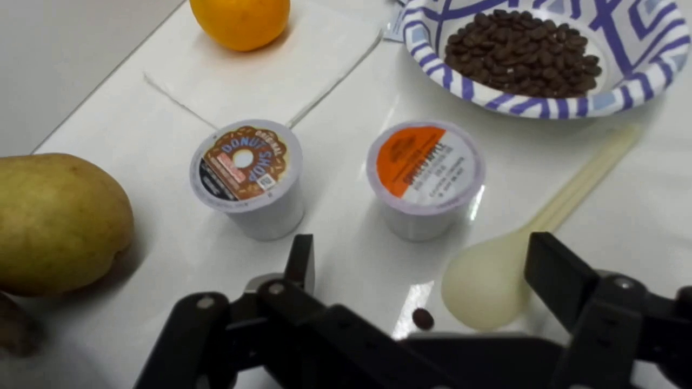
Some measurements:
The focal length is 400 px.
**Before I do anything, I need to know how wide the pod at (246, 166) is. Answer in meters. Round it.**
Around 0.05m

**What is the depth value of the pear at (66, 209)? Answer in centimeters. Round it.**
Around 17cm

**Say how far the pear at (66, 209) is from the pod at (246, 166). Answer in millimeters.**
Around 79mm

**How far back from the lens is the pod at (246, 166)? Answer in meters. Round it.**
Around 0.18m

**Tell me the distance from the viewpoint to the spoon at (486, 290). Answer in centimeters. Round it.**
Around 18cm

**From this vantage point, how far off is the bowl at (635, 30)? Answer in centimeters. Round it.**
Around 24cm

